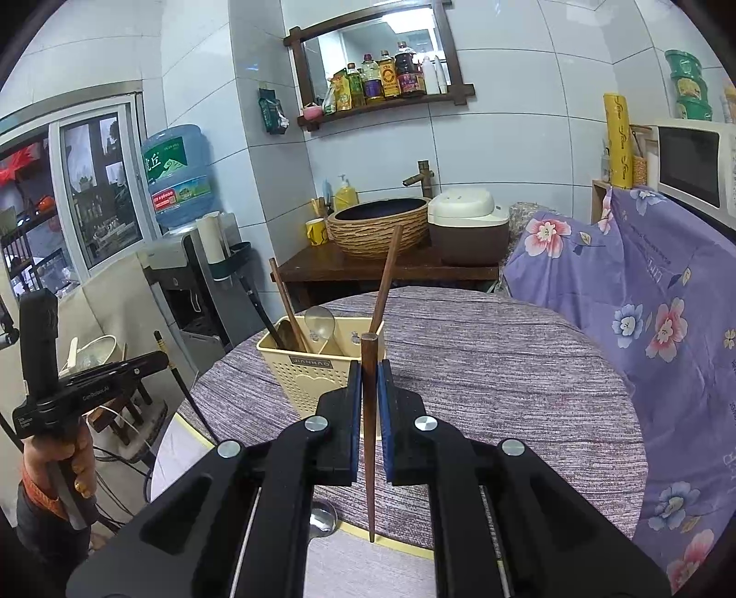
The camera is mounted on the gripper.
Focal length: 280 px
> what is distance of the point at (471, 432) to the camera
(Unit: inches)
roughly 12.7 in
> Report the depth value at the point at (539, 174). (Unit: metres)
roughly 0.935 m
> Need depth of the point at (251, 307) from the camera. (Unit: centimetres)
roughly 116.1 cm
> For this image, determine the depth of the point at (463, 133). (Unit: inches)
roughly 38.1 in
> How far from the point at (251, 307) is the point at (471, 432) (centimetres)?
roughly 106.4 cm
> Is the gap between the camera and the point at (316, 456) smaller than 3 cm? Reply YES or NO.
NO
